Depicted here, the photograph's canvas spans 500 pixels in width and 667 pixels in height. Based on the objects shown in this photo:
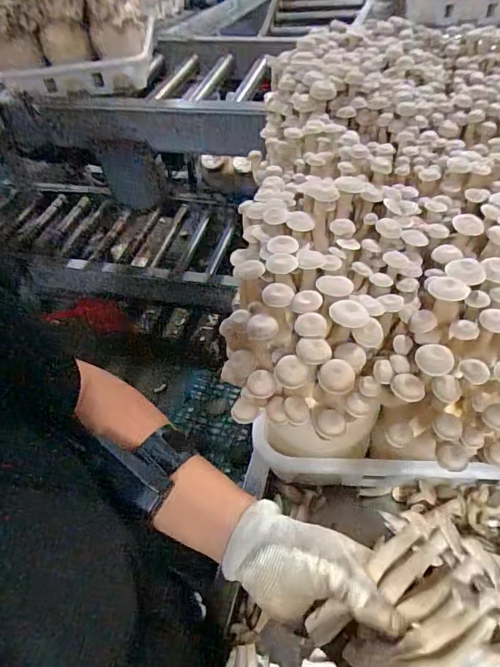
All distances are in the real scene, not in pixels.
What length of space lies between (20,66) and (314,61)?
113.9cm

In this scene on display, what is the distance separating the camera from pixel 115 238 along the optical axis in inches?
93.57

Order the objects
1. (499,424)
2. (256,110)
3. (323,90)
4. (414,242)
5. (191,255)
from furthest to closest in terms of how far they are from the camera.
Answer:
(191,255) > (256,110) > (323,90) > (414,242) > (499,424)

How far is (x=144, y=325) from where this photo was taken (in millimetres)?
2030

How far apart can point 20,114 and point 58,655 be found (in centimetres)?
164.1

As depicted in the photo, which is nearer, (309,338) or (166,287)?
(309,338)

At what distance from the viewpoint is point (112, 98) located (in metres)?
1.469

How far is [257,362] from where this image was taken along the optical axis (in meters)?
0.408

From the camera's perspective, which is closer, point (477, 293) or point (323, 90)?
point (477, 293)

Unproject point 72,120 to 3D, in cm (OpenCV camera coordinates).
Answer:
(-57.0, -67.8, 155.5)

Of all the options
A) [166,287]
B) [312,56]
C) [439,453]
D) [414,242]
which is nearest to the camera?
[439,453]

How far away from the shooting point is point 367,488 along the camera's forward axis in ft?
1.910

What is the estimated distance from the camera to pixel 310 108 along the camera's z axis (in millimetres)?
733

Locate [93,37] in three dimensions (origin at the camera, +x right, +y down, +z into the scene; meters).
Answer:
(-0.476, -0.897, 1.497)

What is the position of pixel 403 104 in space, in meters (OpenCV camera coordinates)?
(0.233, -0.340, 0.713)

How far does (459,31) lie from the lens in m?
1.006

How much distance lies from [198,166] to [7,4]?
2.952 feet

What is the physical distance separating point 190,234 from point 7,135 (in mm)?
1045

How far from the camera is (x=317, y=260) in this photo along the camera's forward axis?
42.3cm

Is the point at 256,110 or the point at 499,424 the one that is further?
the point at 256,110

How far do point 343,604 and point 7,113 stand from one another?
1757 mm

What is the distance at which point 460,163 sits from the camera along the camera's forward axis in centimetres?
57.4

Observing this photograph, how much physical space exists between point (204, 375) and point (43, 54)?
1126 mm
